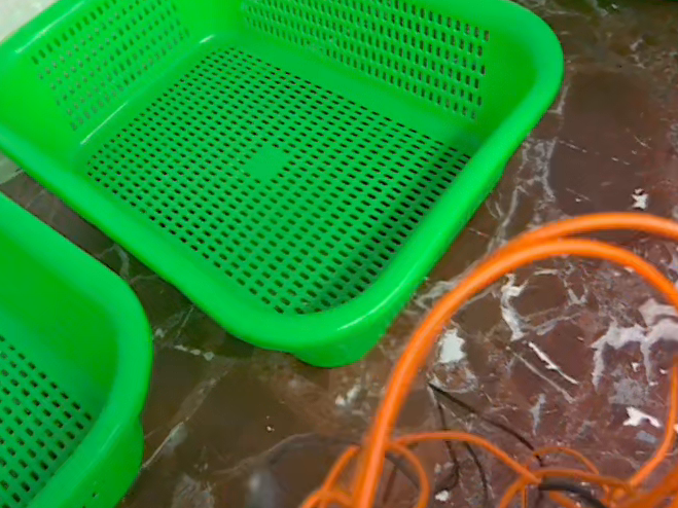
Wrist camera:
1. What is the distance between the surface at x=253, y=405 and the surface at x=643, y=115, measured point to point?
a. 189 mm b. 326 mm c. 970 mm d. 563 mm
b
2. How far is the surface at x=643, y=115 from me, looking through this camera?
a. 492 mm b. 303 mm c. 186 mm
a
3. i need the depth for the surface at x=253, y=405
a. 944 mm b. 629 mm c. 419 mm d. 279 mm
c
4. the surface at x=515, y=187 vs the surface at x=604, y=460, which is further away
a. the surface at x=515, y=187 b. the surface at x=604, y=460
a
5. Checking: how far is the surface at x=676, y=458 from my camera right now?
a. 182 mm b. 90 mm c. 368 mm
c
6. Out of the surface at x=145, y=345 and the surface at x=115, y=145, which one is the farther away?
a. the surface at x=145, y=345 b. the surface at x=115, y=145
b
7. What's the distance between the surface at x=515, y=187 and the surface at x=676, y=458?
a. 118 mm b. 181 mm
b
